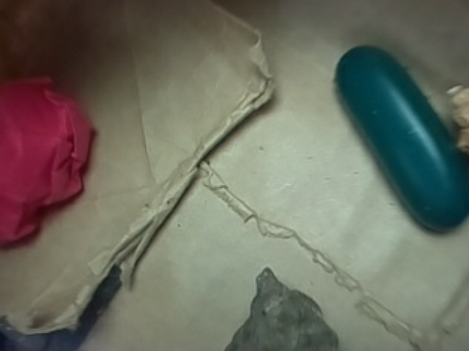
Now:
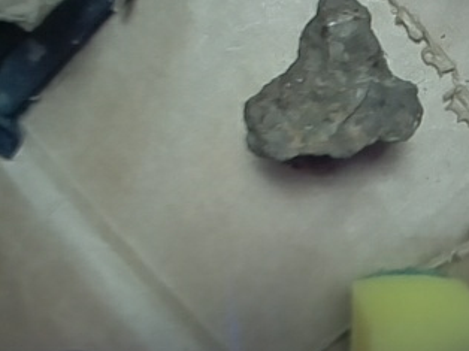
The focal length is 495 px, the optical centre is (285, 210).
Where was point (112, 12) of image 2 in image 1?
[121, 285]
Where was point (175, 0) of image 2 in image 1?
[163, 271]
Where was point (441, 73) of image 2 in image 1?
[351, 290]
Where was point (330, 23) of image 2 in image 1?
[266, 308]
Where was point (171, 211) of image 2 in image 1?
out of view
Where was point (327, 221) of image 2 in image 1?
out of view
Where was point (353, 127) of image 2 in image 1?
out of view
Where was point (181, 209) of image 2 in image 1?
out of view
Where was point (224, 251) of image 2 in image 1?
out of view
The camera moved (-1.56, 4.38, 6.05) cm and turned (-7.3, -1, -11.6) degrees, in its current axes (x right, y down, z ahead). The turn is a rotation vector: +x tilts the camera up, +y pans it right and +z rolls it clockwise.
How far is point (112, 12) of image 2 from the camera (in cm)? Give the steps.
Match in image 1: (121, 285)
Lens distortion: small
Corrected for the turn = (121, 285) rotated by (7.3, 1, 11.6) degrees = (126, 188)
Shift in y = 188 - 12 = 176 px
Pixels from centre = 188 - 210 = -22 px
Depth = (focal length × move down - pixels from centre × move ahead) / shift = (495 × 4.38 - (-22) × 6.05) / 176 = (2168.1 - (-133.1)) / 176 = 2301.2 / 176 = 13.1 cm
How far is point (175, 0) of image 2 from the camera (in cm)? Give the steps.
Match in image 1: (163, 271)
Lens distortion: small
Corrected for the turn = (163, 271) rotated by (7.3, 1, 11.6) degrees = (169, 183)
Shift in y = 183 - 0 = 183 px
Pixels from centre = 183 - 210 = -27 px
Depth = (focal length × move down - pixels from centre × move ahead) / shift = (495 × 4.38 - (-27) × 6.05) / 183 = (2168.1 - (-163.35)) / 183 = 2331.45 / 183 = 12.7 cm
